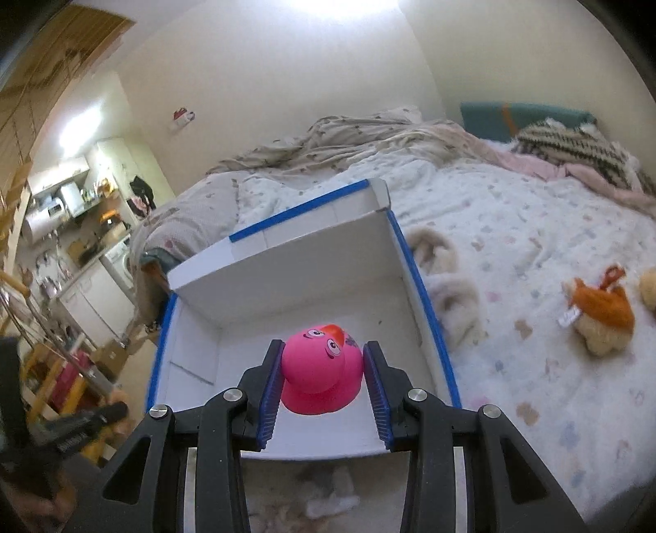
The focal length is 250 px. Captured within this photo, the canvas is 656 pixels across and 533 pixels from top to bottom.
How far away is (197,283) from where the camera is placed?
1.082 ft

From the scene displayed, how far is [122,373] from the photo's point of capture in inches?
58.60

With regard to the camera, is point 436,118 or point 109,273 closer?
point 436,118

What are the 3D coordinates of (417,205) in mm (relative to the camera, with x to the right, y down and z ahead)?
(258, -222, 650)

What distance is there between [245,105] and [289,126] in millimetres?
350

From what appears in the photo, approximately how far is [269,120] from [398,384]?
1.76 metres

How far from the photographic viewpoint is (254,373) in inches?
3.52

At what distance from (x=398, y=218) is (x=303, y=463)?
591mm

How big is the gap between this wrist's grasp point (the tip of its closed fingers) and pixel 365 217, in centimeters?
18.4

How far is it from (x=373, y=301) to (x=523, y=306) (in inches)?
8.54

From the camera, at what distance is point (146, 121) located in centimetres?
124.1

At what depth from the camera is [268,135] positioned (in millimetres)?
1436

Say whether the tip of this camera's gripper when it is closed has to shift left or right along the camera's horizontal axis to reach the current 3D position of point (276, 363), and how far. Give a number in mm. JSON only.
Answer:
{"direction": "left", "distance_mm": 21}

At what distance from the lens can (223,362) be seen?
0.38 meters

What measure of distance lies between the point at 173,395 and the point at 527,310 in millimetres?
489

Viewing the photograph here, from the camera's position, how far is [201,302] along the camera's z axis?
14.29 inches

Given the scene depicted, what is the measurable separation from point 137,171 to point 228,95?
7.926ft

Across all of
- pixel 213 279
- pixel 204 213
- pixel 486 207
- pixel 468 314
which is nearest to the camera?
pixel 468 314

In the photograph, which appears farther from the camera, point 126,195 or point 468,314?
point 126,195

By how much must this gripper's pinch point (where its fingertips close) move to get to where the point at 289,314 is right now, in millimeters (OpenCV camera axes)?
(-57, 9, 256)

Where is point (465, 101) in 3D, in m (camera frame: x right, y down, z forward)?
(0.858, -1.122, 1.056)

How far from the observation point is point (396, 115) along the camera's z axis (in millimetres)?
1195

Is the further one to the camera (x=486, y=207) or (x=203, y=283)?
(x=486, y=207)

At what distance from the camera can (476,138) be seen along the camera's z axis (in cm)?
70.8

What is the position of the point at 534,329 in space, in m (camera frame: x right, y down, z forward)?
(0.263, 0.056, 0.232)

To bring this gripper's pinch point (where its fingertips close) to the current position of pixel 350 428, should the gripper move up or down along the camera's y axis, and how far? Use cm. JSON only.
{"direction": "down", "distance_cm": 12.6}

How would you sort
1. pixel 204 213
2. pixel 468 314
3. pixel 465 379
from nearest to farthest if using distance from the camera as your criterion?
pixel 465 379, pixel 468 314, pixel 204 213
